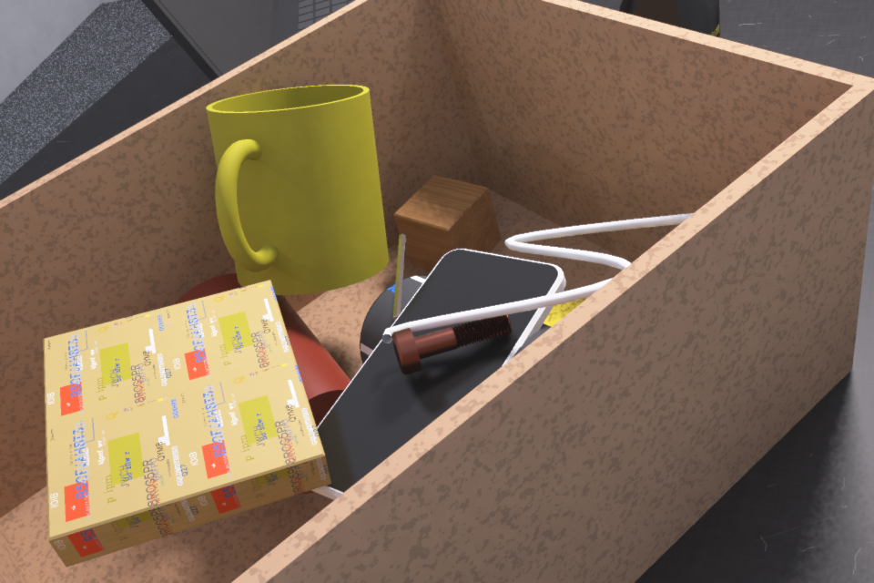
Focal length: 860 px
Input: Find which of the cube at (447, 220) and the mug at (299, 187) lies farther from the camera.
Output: the cube
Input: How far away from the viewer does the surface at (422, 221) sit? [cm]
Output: 54.9 cm
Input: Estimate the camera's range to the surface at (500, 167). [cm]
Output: 60.3 cm
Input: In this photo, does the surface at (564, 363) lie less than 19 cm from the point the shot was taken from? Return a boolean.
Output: false
